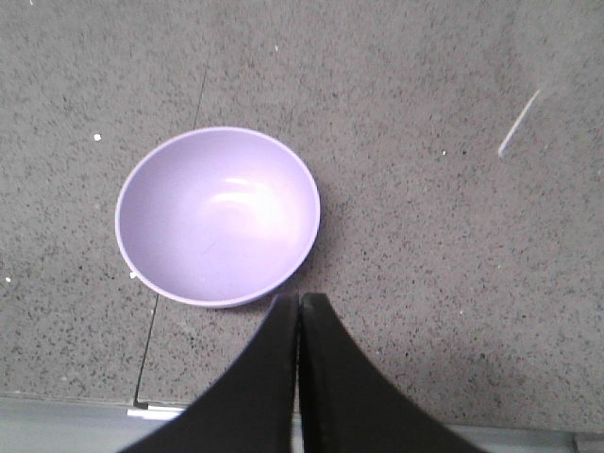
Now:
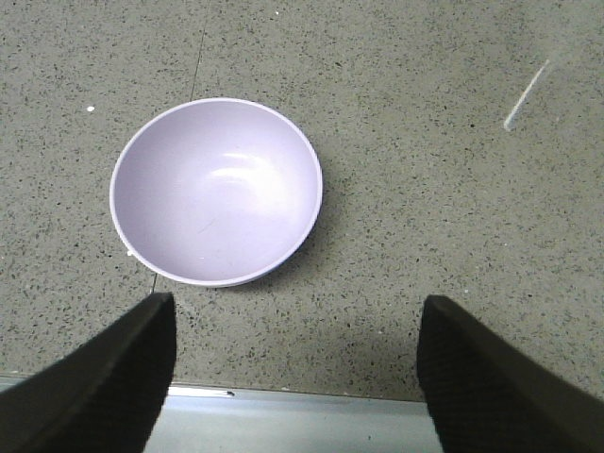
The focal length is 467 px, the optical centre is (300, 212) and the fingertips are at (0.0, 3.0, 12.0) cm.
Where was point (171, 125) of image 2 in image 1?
[174, 152]
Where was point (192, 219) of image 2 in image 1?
[193, 242]
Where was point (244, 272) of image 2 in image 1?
[244, 293]
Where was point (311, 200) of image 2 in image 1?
[309, 224]
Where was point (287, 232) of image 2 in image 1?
[286, 254]
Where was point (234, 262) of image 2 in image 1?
[234, 284]
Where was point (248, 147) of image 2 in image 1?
[248, 173]
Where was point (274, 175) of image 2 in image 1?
[273, 199]
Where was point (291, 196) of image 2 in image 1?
[290, 220]
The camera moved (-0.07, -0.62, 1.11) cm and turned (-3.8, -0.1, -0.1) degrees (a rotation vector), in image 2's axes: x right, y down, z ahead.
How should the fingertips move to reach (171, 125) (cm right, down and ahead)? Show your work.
Match in image 1: (174, 152)
Lens distortion: small
Corrected for the turn = (174, 152) rotated by (3.8, 0.1, 0.1) degrees = (174, 120)
Shift in y = 120 - 125 = -5 px, too small to triangulate
Depth ≈ 32.6 cm
Right of the camera = (x - centre x) · depth / focal length = (171 - 300) · 32.6 / 467 = -9.0 cm
Down from the camera = (y - centre y) · depth / focal length = (125 - 212) · 32.6 / 467 = -6.1 cm
From the fingertips = (right, down, depth) - fingertips = (-9.0, -6.1, 32.6) - (0.0, 3.0, 12.0) = (-9.0, -9.1, 20.6) cm
Between the fingers? no
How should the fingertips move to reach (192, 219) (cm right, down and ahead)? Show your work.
Match in image 1: (193, 242)
Lens distortion: small
Corrected for the turn = (193, 242) rotated by (3.8, 0.1, 0.1) degrees = (194, 211)
Shift in y = 211 - 219 = -8 px, too small to triangulate
Depth ≈ 33.8 cm
Right of the camera = (x - centre x) · depth / focal length = (192 - 300) · 33.8 / 467 = -7.8 cm
Down from the camera = (y - centre y) · depth / focal length = (219 - 212) · 33.8 / 467 = 0.5 cm
From the fingertips = (right, down, depth) - fingertips = (-7.8, 0.5, 33.8) - (0.0, 3.0, 12.0) = (-7.8, -2.5, 21.8) cm
Between the fingers? no
